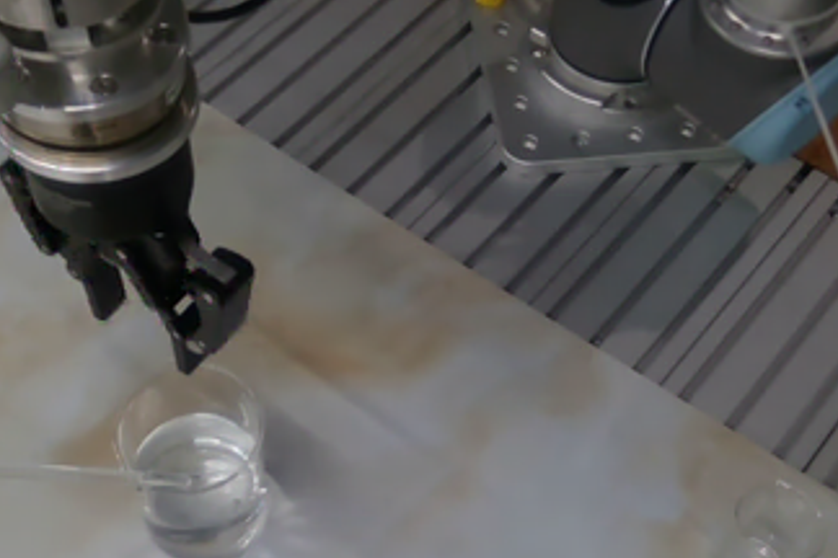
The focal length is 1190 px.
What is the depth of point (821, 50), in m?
0.828
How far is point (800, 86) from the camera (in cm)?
84.8
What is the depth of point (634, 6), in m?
0.913
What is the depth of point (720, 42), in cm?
85.1
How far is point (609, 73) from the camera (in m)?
0.986
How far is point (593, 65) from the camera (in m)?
0.985
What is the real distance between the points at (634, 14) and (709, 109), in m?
0.094
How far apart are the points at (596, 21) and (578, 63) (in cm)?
5.0
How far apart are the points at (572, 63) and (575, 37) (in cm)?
2.6
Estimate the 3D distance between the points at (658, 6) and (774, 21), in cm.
11.3
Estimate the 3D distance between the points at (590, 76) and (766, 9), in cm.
20.5
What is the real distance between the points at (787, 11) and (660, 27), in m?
0.119
